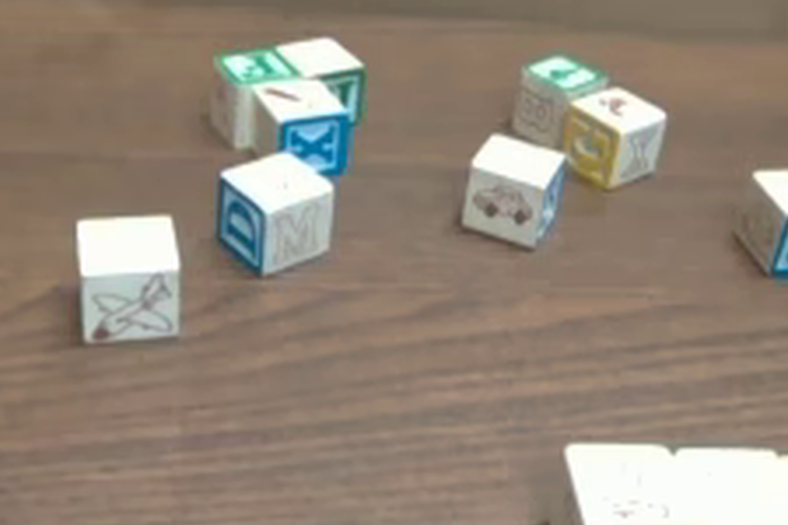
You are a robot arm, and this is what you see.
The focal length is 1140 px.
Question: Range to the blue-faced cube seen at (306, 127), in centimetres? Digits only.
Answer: 45.7

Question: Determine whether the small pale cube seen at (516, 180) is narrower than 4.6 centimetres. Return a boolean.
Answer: true

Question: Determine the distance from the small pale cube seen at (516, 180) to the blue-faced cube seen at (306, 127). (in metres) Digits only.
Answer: 0.088

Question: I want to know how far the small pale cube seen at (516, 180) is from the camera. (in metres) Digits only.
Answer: 0.433

